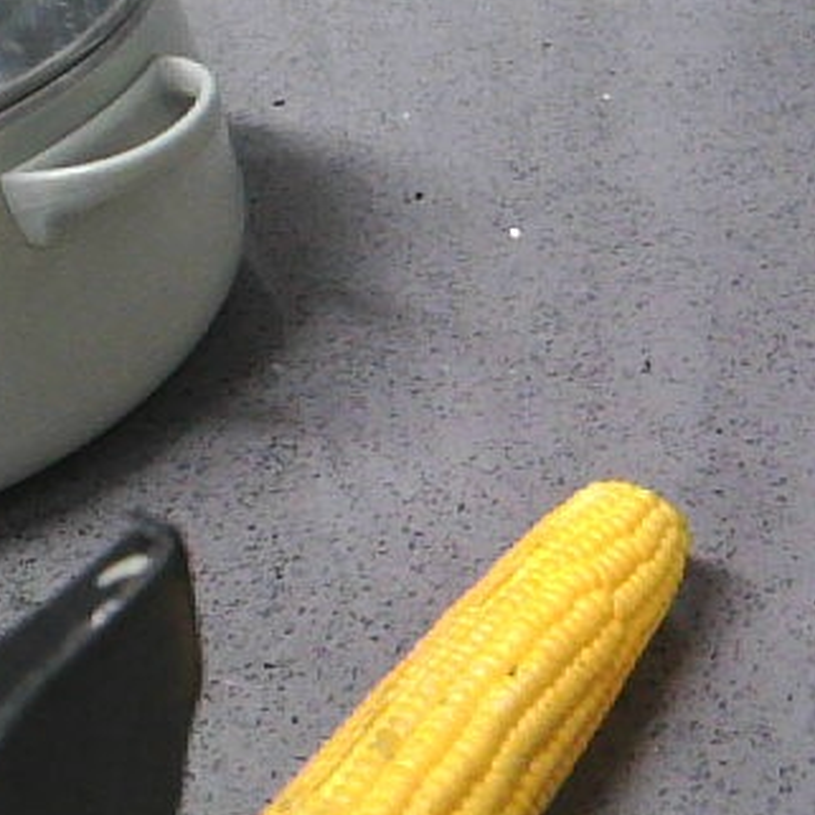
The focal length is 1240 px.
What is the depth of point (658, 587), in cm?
32.6
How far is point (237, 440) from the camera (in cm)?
42.4
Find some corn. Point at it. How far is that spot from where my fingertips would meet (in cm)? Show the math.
Where the fingertips would meet: pixel (550, 605), depth ~ 11.7 cm
Corn: pixel (412, 808), depth ~ 26.8 cm
Forward = object depth - fingertip depth = 26.8 - 11.7 = 15.1 cm
Right of the fingertips ~ -2.9 cm
Down from the fingertips ~ 8.4 cm
Distance = sqrt(forward**2 + right**2 + down**2) = sqrt(15.1**2 + (-2.9)**2 + 8.4**2) = 17.5 cm
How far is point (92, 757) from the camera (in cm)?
9.1
